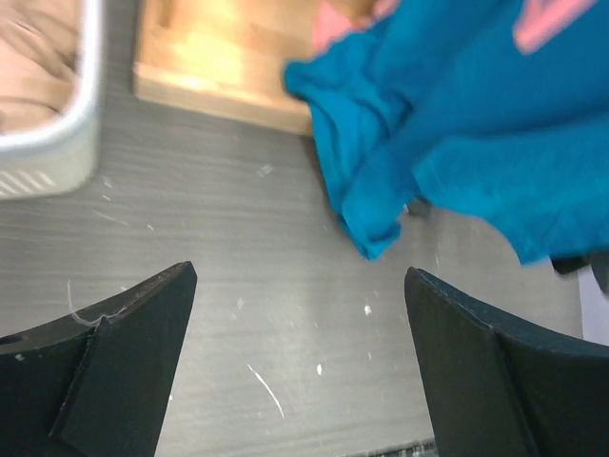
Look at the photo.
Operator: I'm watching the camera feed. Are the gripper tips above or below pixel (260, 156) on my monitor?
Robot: Below
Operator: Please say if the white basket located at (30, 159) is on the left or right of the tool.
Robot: Left
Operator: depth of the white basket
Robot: About 9.4 inches
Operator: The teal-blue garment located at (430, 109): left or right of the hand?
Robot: Right
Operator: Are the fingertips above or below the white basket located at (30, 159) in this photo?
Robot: Below
